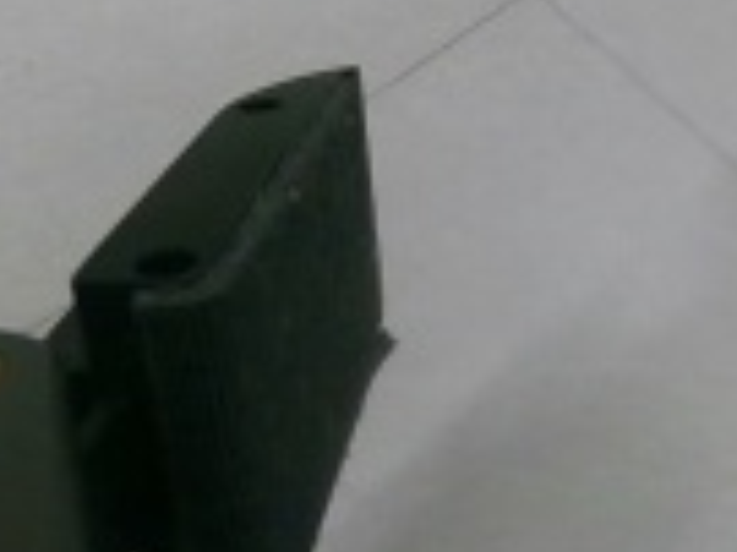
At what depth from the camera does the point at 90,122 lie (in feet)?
0.540

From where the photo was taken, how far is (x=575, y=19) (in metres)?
0.164

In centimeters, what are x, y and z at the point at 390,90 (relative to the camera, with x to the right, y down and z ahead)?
(0.4, -2.5, 16.2)

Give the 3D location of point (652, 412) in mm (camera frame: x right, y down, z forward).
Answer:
(33, 16, 136)

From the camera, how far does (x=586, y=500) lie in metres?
0.132

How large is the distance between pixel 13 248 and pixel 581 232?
0.069m

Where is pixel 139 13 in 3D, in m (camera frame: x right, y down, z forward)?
(-0.030, -0.036, 0.172)

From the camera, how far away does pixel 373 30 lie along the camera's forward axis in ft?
0.548

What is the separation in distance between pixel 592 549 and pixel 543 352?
0.025 metres

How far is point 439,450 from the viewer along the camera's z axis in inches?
5.42

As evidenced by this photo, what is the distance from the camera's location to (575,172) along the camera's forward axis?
15.3cm

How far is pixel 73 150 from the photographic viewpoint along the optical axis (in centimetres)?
16.3

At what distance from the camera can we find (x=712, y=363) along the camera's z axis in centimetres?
13.8

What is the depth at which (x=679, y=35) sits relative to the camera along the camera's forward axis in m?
0.161
